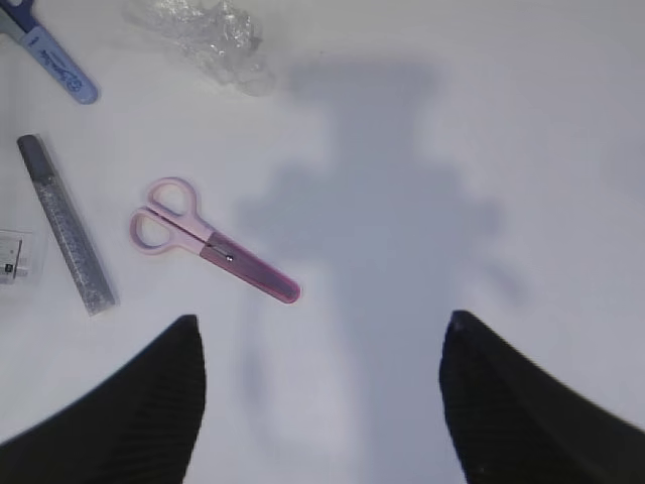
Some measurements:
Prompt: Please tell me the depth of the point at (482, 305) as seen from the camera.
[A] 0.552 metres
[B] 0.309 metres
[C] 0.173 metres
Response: [B] 0.309 metres

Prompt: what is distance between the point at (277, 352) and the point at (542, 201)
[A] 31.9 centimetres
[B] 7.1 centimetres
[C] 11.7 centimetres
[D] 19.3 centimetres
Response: [D] 19.3 centimetres

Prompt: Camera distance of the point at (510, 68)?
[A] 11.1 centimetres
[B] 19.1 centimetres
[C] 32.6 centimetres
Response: [C] 32.6 centimetres

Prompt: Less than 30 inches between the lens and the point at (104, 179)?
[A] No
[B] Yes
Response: [B] Yes

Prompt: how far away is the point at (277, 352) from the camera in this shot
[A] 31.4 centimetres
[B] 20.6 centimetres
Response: [A] 31.4 centimetres

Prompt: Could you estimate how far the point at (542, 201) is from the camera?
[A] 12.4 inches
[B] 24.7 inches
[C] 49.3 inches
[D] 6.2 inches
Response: [A] 12.4 inches

